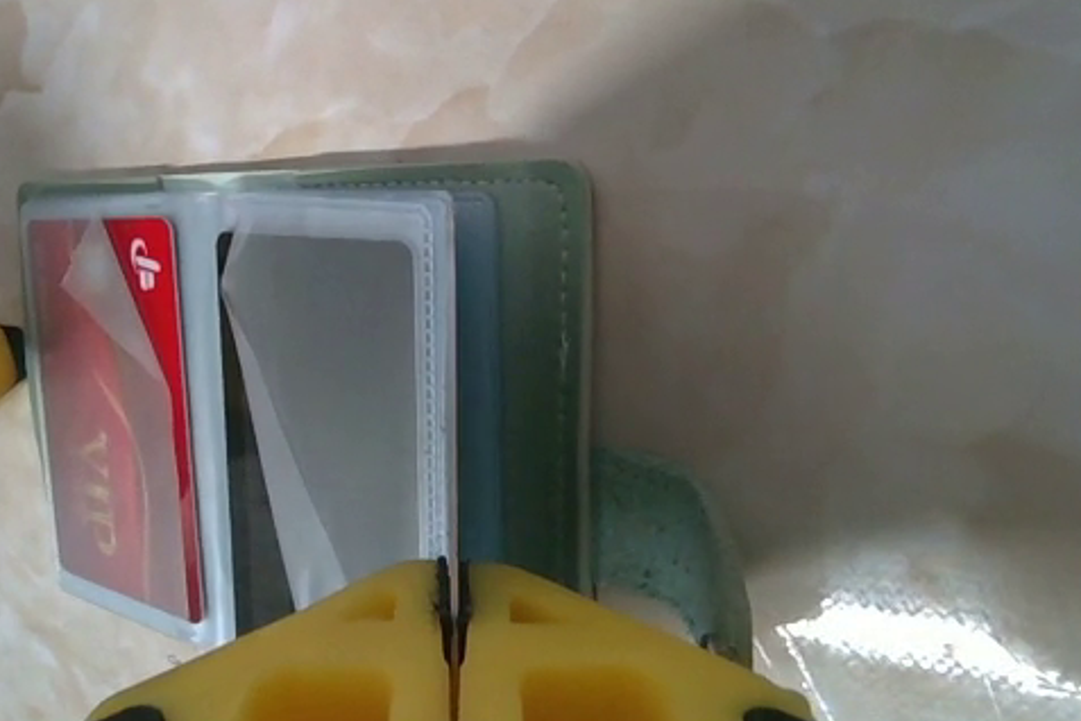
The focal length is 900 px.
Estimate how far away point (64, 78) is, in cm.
21.2
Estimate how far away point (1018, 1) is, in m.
0.095
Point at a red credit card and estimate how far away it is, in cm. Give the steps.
Location: (103, 275)
Opposite edges: (99, 220), (129, 597)
Size in the image = sqrt((129 - 99)^2 + (597 - 220)^2) = 378 px
True size ≈ 8.5 cm
Depth = focal length * true size / size in the image = 900 * 8.5 / 378 = 20.2 cm
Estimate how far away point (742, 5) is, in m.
0.113
